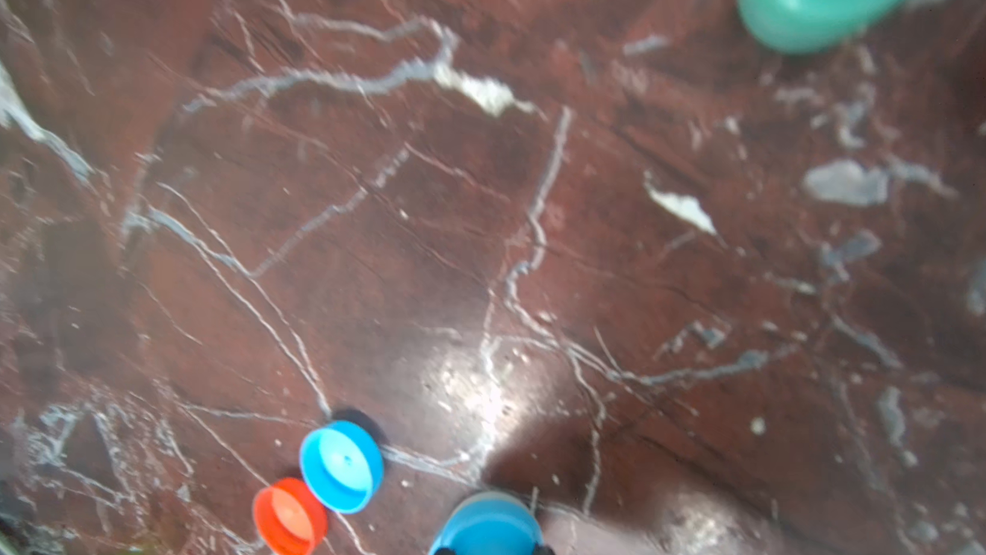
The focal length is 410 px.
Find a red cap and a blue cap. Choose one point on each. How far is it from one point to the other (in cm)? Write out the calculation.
Red cap: pixel (290, 516), depth ≈ 14.8 cm
Blue cap: pixel (341, 463), depth ≈ 13.4 cm
Gap across the image ≈ 3.3 cm
Depth gap = 14.8 - 13.4 = 1.4 cm
Straight-line distance = √(gap across the image² + depth gap²) = √(3.3² + 1.4²) = 3.6 cm
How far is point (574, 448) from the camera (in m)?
0.106
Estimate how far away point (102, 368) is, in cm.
17.3
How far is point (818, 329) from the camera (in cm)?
8.2
